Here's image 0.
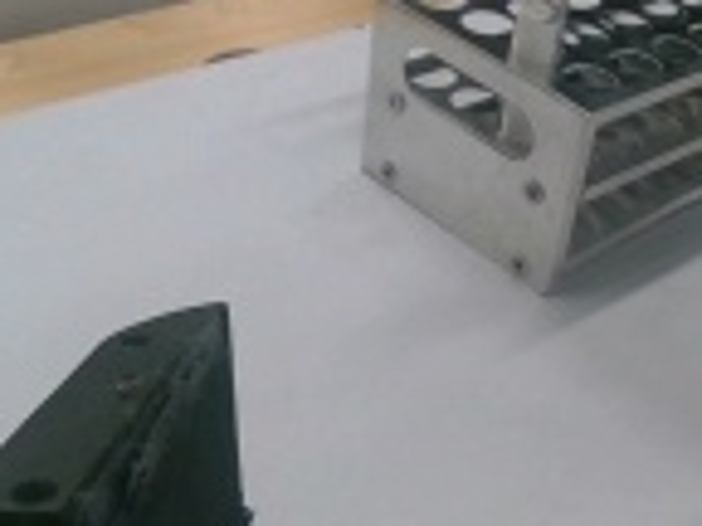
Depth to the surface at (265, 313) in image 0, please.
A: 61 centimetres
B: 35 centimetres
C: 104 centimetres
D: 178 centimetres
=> B: 35 centimetres
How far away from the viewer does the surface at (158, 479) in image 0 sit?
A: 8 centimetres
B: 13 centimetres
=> A: 8 centimetres
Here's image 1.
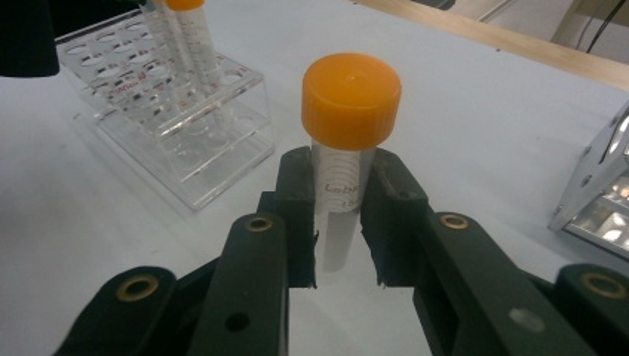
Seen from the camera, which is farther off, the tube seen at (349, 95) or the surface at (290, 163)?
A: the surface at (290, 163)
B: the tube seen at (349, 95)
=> A: the surface at (290, 163)
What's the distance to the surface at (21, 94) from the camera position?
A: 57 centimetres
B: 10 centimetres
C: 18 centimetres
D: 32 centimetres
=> D: 32 centimetres
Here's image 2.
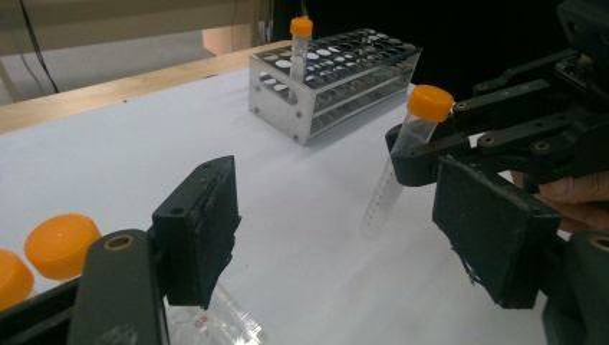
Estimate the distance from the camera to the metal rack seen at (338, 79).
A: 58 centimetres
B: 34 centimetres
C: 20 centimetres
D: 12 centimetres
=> B: 34 centimetres
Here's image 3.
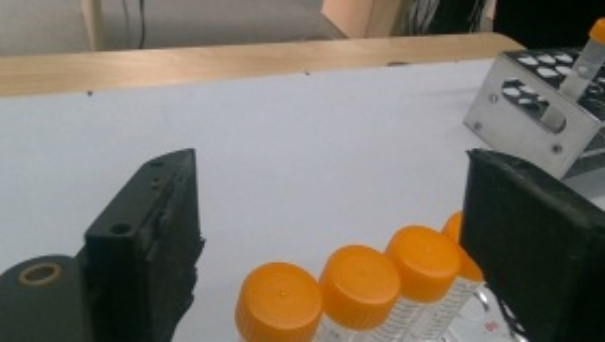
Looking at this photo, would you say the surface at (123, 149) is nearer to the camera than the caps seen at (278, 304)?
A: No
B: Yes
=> A: No
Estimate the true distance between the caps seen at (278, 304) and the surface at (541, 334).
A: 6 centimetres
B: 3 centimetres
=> A: 6 centimetres
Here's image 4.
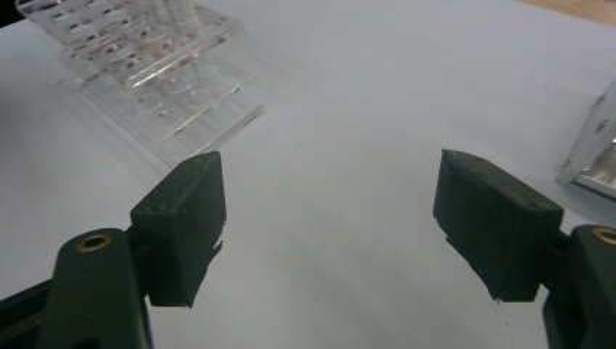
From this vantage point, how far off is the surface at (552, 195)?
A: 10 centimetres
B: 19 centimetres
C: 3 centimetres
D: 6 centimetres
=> B: 19 centimetres
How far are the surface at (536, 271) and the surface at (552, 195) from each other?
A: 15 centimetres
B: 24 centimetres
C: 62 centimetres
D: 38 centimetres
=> A: 15 centimetres
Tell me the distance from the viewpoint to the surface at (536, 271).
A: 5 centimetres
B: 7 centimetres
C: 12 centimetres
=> B: 7 centimetres
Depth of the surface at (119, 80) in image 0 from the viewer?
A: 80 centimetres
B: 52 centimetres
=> B: 52 centimetres
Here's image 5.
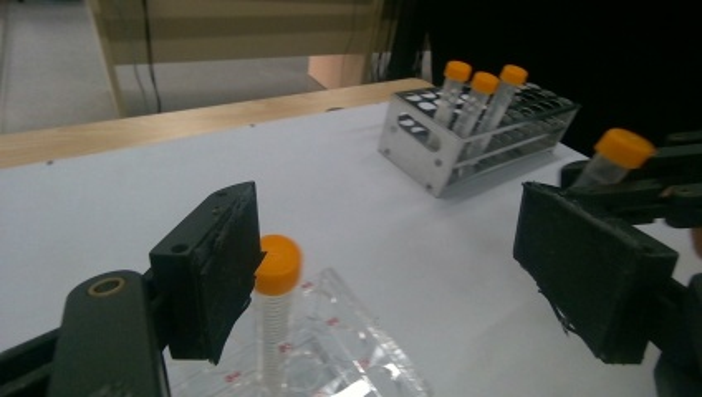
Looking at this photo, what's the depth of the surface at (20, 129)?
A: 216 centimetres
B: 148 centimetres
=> B: 148 centimetres
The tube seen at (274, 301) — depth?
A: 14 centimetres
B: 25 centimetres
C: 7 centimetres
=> A: 14 centimetres
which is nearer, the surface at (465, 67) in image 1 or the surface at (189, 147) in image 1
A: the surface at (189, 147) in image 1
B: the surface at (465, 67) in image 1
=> A: the surface at (189, 147) in image 1
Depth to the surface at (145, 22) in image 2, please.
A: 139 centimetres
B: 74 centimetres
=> A: 139 centimetres
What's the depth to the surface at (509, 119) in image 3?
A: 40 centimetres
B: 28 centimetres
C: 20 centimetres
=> A: 40 centimetres
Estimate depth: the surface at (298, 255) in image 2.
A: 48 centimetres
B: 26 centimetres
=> B: 26 centimetres
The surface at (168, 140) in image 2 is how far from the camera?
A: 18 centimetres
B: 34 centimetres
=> B: 34 centimetres
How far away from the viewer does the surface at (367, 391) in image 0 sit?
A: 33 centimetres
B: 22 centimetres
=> A: 33 centimetres
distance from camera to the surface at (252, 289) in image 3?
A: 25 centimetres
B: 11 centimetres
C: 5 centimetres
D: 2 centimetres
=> B: 11 centimetres
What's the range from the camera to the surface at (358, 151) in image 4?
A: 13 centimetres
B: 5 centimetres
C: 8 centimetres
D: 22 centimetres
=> D: 22 centimetres
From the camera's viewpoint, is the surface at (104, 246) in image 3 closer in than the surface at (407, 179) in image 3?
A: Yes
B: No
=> A: Yes
